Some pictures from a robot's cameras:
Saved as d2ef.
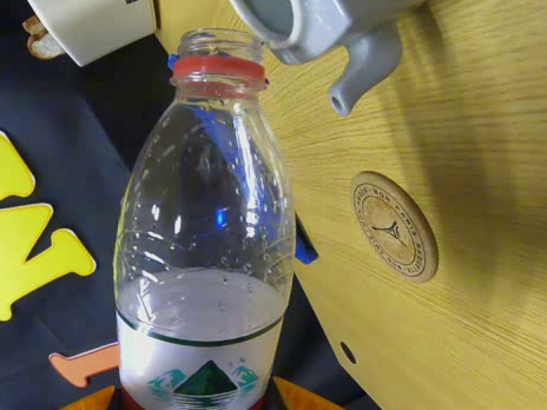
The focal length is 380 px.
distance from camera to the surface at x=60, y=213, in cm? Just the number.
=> 58.0
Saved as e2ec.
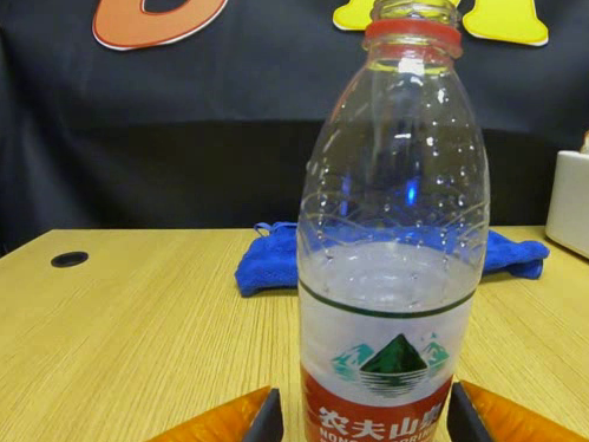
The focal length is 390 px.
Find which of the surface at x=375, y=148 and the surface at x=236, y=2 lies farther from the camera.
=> surface at x=236, y=2
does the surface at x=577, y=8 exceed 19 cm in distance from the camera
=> Yes.
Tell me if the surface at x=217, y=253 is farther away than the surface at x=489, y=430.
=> Yes.
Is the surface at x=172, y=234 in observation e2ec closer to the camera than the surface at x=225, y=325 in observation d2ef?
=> No.
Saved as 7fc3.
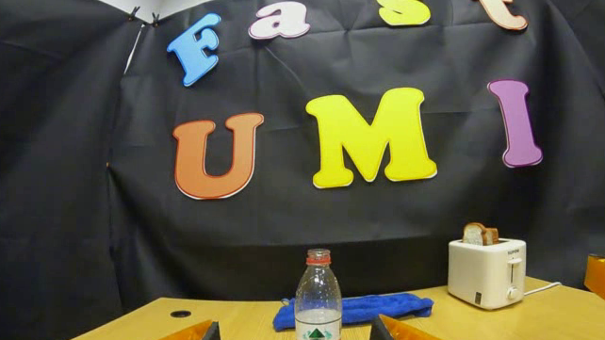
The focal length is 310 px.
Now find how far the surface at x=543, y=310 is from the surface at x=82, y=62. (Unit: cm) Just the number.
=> 157.8
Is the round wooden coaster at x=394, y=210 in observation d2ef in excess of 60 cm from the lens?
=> No.
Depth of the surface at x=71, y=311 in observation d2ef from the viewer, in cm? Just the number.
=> 62.3
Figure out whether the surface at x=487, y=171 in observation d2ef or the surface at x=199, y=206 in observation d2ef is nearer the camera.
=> surface at x=199, y=206 in observation d2ef
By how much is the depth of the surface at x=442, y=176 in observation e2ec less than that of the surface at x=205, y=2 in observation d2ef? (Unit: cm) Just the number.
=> 23.6
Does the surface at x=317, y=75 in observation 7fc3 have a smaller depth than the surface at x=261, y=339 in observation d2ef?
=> No.
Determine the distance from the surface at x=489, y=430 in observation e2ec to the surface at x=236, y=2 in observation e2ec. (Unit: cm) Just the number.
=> 60.0
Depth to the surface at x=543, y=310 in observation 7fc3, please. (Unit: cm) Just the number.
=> 39.0
